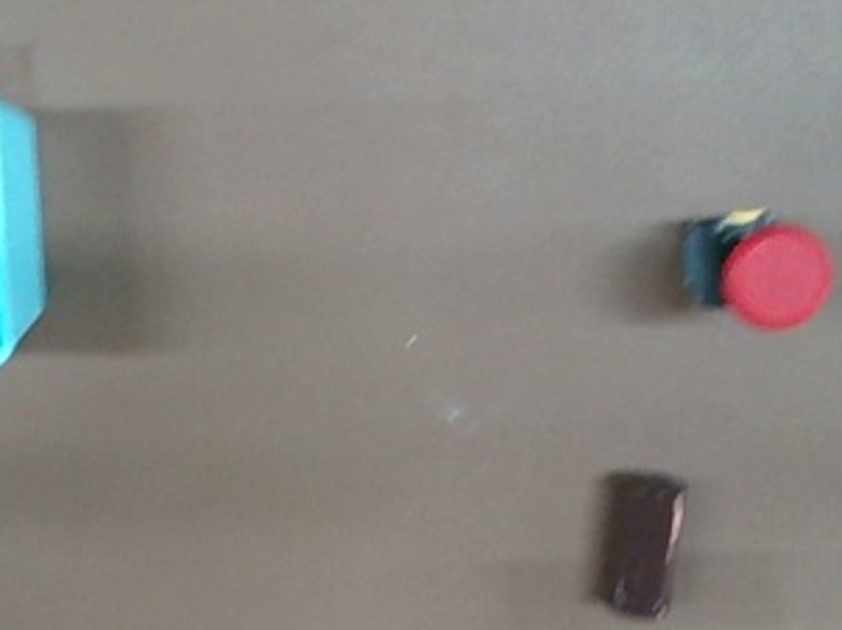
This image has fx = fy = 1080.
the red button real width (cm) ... 4
